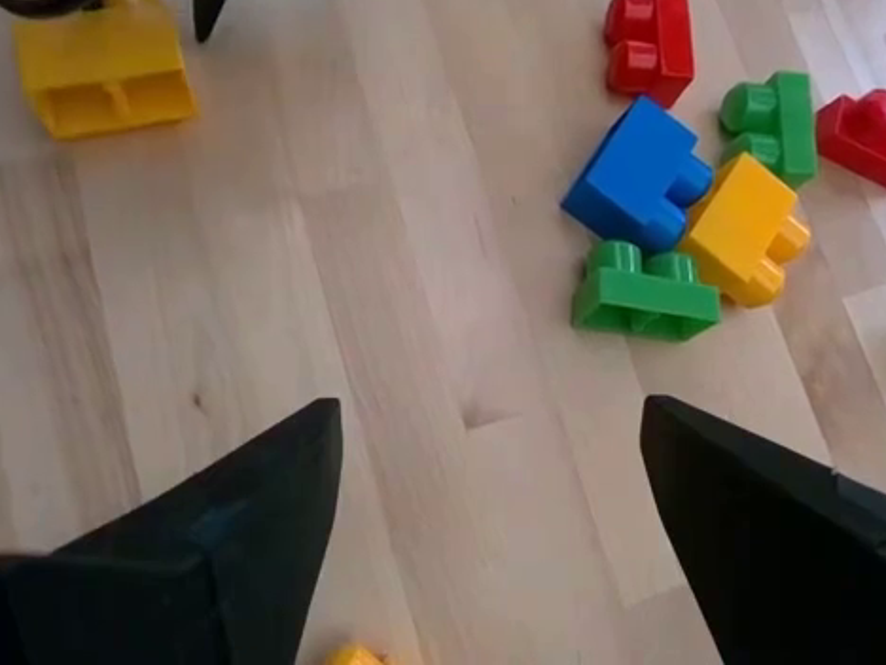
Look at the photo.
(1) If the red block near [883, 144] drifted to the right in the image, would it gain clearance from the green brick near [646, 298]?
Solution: yes
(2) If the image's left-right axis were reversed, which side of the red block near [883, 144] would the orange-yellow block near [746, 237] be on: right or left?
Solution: right
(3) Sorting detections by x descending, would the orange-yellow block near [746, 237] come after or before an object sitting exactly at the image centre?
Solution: before
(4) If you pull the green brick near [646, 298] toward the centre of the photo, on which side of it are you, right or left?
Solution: left
